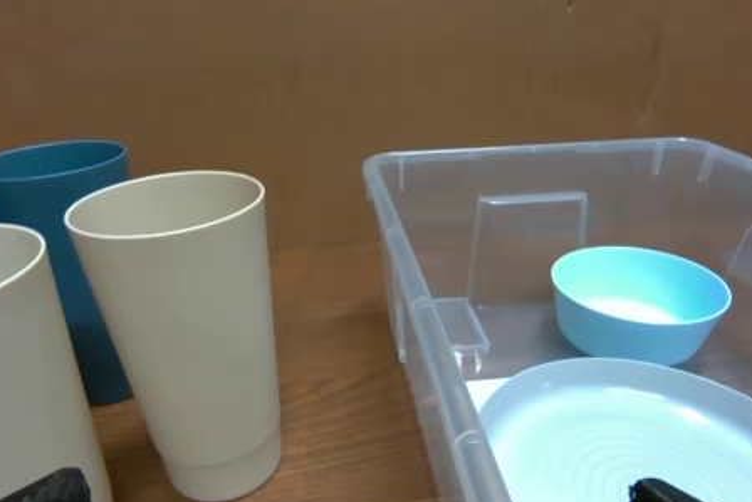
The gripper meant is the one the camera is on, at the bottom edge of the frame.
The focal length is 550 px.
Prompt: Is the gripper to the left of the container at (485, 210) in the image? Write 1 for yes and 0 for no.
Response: 1

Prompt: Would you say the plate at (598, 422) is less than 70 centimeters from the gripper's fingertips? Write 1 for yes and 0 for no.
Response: 1

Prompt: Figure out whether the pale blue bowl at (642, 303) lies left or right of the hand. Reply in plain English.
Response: It's right for the pale blue bowl.

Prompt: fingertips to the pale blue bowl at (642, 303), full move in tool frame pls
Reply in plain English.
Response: The gripper should go 22.4 centimeters right, 12.0 centimeters down and 32.3 centimeters forward.

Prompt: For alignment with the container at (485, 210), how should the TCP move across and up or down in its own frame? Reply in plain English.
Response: To center the container at (485, 210) on the tool axis, the gripper moves 9.9 centimeters right and 5.5 centimeters down.

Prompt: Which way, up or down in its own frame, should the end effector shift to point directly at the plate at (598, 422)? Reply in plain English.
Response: In the end effector's frame, the vertical direction toward the plate at (598, 422) is down.

